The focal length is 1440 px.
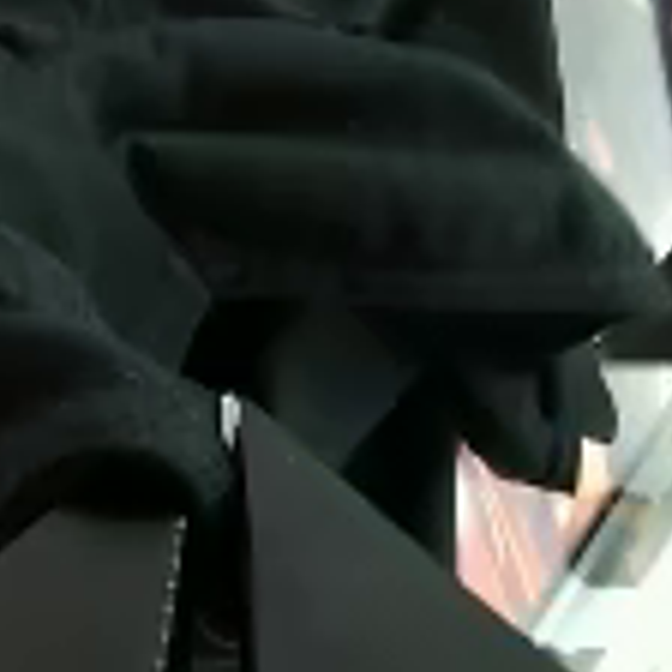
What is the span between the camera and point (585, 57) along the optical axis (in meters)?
0.683

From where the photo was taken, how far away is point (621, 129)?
0.717m

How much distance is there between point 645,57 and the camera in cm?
75.0

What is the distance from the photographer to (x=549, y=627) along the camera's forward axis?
2.161 feet

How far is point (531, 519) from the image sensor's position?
0.645 m

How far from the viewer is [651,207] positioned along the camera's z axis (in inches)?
29.36

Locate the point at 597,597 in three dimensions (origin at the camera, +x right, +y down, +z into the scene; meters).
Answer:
(0.120, 0.121, 0.694)

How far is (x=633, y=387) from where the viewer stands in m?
0.737

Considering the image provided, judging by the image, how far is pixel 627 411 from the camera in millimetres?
731

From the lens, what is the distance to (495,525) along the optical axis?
0.615m
